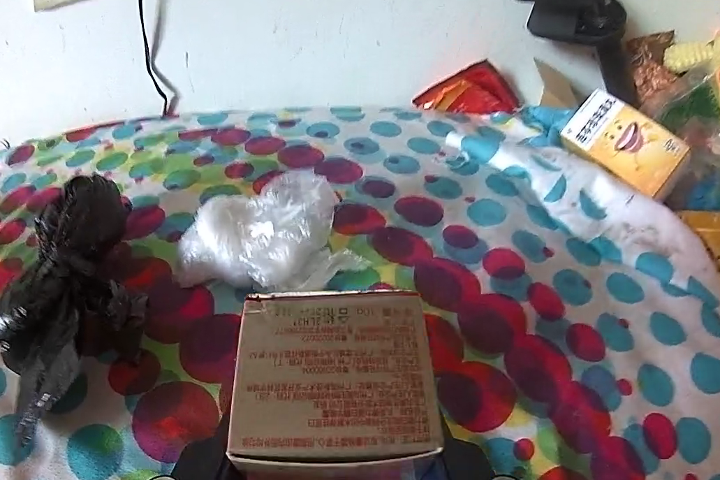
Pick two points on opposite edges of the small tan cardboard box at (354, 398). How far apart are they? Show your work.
Actual span ≈ 4.4 cm
Edge pixels: (232, 400), (436, 397)
Span in pixels = sqrt((436 - 232)^2 + (400 - 397)^2) = 204 px
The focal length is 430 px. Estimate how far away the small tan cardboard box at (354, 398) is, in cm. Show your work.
Distance from the camera = focal length * actual span / span in pixels = 430 * 4.4 / 204 = 9.3 cm
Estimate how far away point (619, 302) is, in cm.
19.4
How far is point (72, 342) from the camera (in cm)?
12.9
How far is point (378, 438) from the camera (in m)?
0.084
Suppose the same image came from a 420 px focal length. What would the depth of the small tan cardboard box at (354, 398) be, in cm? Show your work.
Distance from the camera = focal length * actual span / span in pixels = 420 * 4.4 / 204 = 9.1 cm
